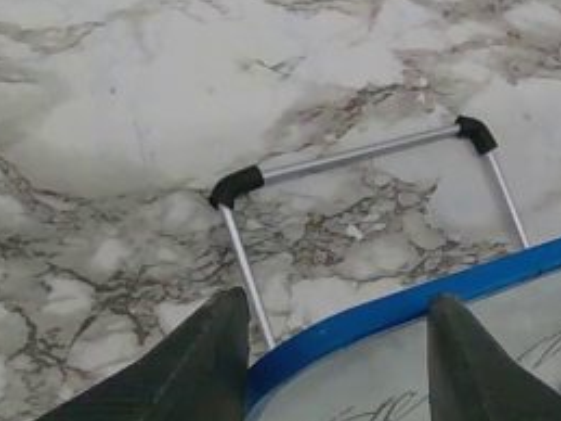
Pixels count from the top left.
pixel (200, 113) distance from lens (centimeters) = 38.9
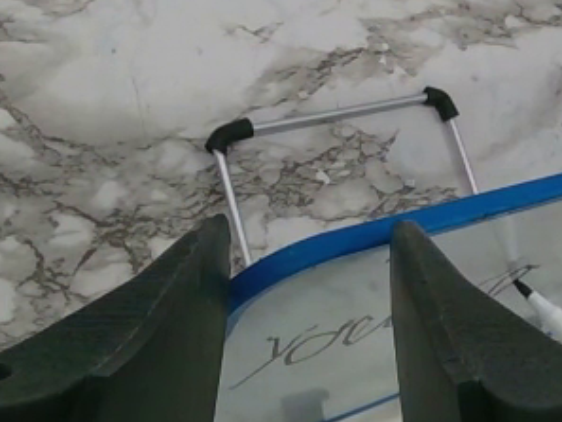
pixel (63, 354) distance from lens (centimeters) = 8.6
